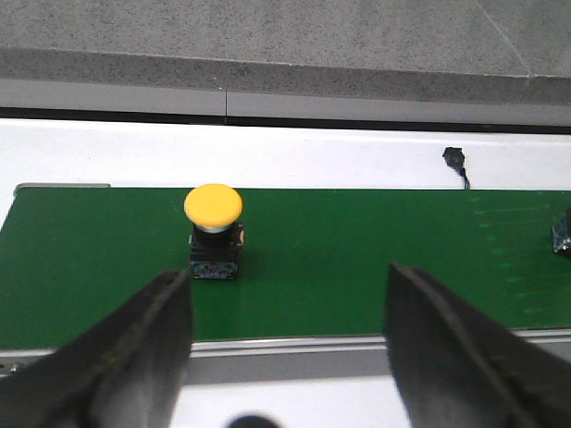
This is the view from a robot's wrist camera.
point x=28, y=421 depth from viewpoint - 5.9 cm
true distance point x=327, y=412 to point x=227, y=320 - 11.4 cm
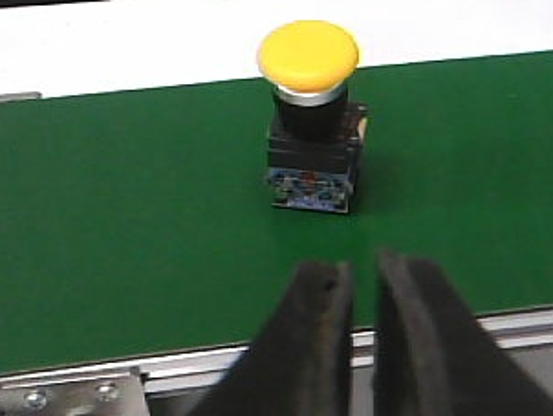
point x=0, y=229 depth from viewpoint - 38.1 cm
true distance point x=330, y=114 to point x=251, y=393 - 25.4 cm
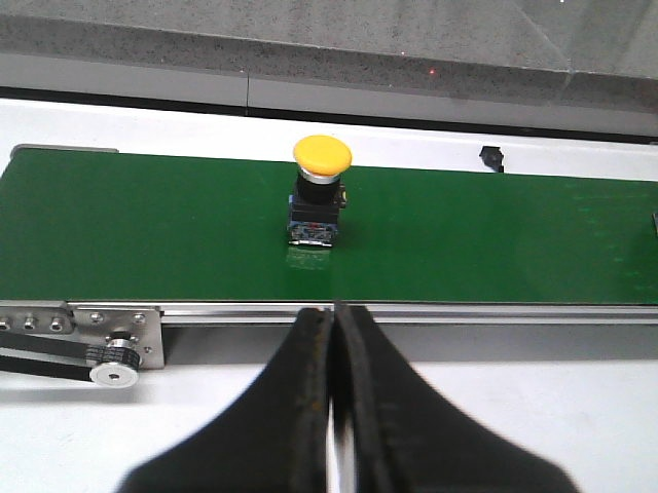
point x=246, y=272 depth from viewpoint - 33.7 cm
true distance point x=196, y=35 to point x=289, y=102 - 12.9 cm
